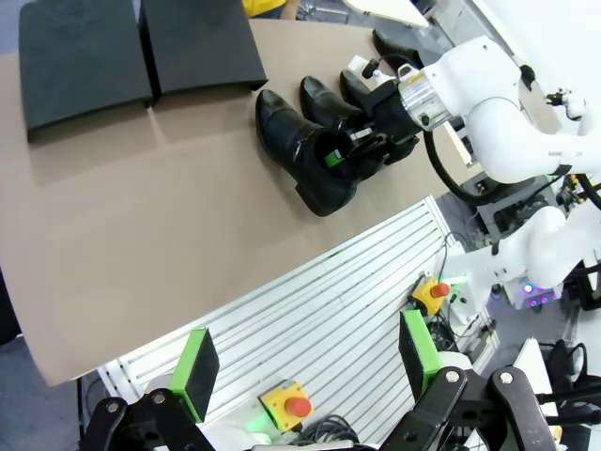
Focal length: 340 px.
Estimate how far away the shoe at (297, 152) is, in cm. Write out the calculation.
Actual size ≈ 10.4 cm
Edge pixels: (280, 166), (327, 129)
Apparent size = √((327 − 280)² + (166 − 129)²) = 60 px
Distance = focal length × actual size / apparent size = 340 × 10.4 / 60 = 58.9 cm
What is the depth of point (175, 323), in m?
0.457
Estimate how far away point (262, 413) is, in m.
0.595
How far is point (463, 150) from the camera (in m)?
1.558
